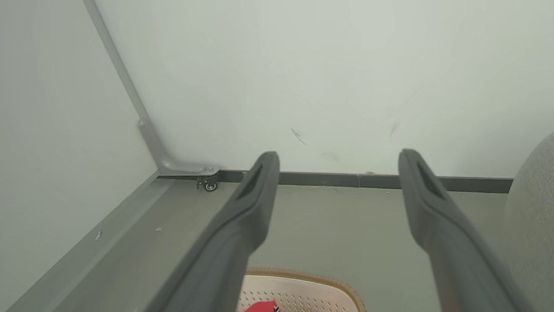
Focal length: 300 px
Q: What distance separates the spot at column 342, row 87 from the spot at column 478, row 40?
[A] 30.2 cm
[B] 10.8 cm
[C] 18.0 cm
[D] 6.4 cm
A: A
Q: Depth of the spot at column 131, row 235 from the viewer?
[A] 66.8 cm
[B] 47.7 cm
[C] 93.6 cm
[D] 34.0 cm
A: C
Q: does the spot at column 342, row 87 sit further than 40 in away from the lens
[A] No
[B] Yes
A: A
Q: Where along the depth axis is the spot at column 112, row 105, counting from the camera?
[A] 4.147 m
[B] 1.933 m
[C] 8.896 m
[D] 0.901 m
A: D
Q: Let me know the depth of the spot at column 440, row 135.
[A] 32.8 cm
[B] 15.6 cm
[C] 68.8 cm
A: C
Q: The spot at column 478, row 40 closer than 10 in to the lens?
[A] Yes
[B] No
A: B
